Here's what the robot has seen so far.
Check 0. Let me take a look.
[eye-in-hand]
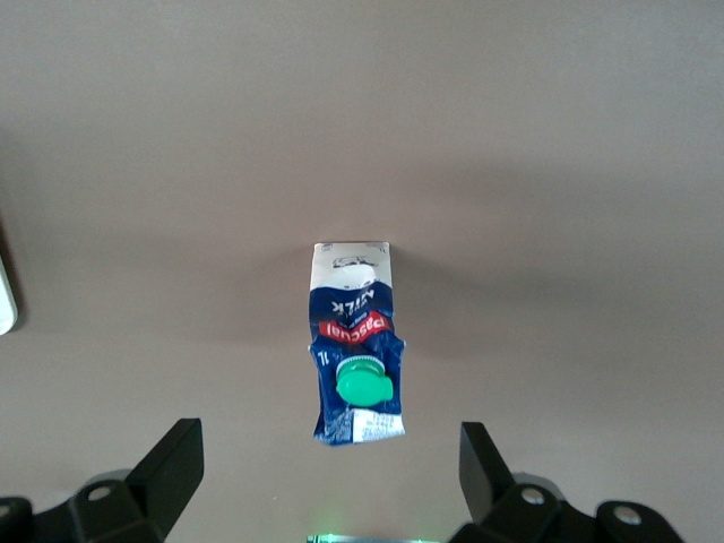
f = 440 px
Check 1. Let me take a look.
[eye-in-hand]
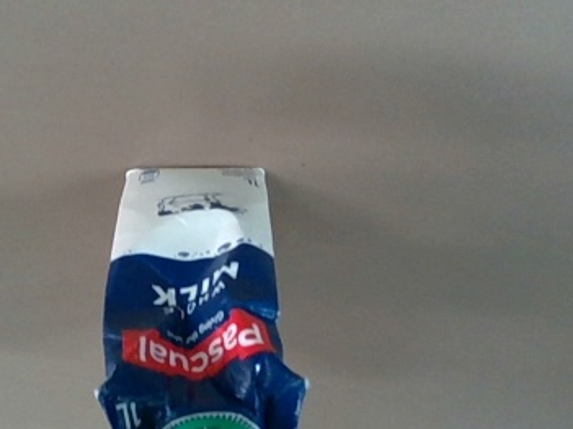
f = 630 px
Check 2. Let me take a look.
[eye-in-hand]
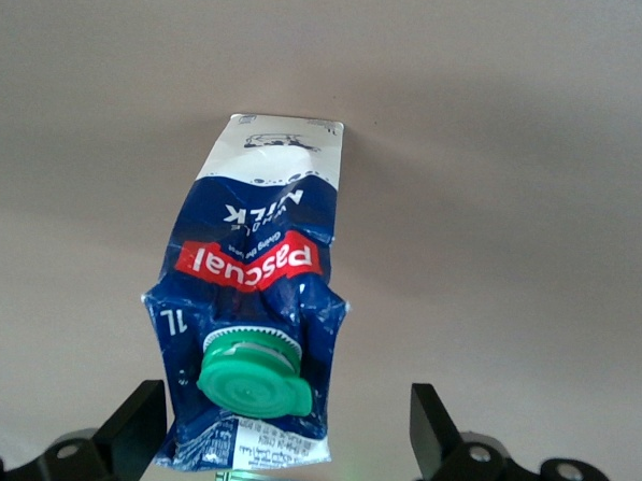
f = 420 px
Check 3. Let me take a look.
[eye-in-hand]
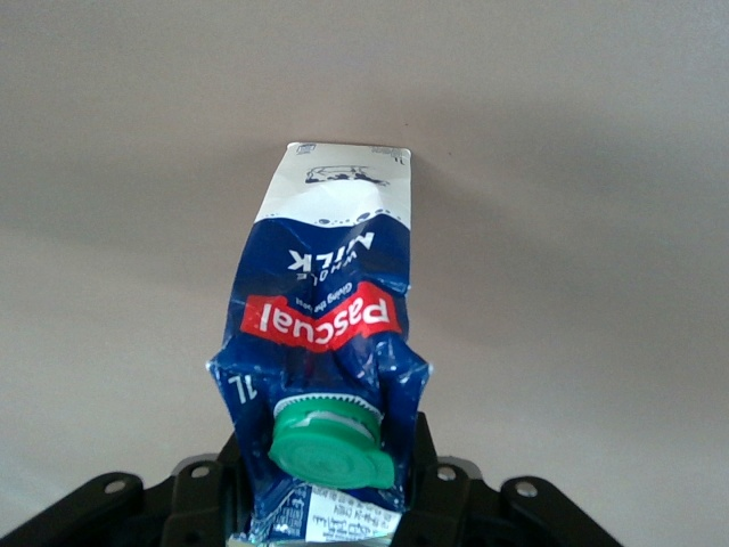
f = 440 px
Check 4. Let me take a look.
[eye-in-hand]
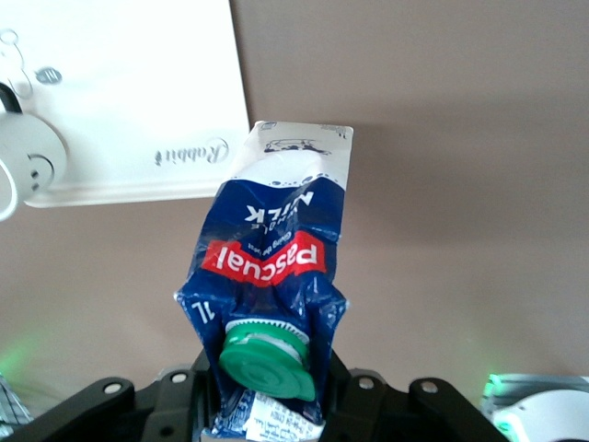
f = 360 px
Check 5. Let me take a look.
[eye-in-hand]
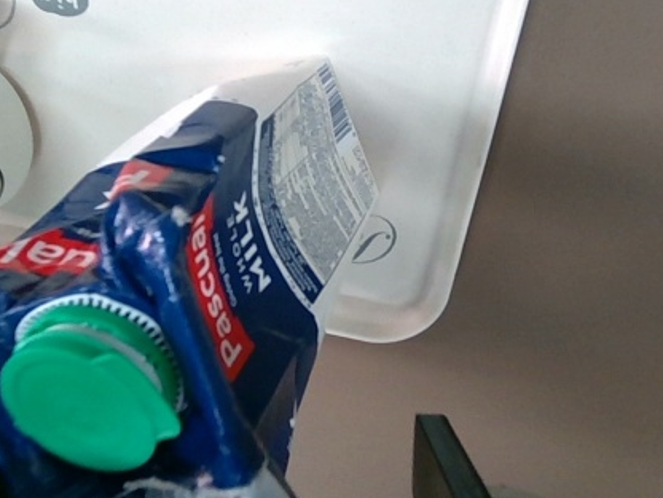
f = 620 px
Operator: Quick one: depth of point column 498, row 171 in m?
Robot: 0.280
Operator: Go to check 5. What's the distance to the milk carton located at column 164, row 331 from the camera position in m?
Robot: 0.108
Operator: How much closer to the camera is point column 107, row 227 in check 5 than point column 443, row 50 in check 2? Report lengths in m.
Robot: 0.138
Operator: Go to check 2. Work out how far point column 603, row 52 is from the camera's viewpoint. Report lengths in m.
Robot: 0.243
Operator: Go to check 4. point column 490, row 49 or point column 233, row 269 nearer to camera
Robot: point column 233, row 269
